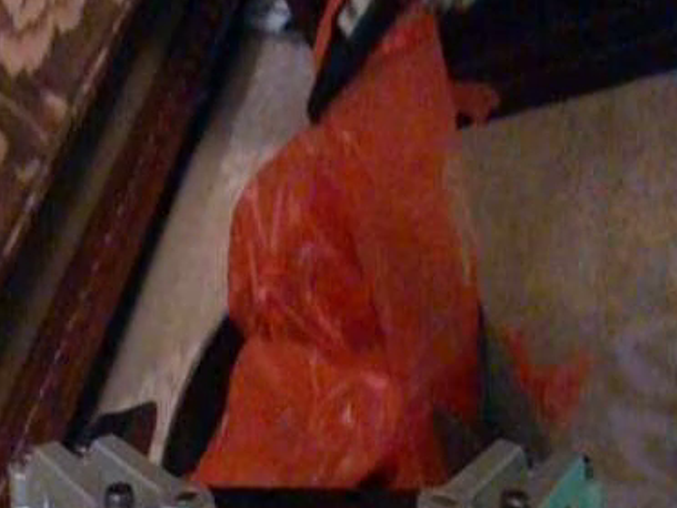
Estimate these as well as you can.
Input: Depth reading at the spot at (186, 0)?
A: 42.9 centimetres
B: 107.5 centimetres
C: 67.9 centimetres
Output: B: 107.5 centimetres
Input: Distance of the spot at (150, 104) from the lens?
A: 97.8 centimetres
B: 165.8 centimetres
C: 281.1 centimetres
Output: A: 97.8 centimetres
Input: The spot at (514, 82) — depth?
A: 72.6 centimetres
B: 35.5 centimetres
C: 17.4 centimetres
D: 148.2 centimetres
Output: A: 72.6 centimetres
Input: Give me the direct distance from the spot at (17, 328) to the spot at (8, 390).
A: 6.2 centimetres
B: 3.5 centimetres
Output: A: 6.2 centimetres
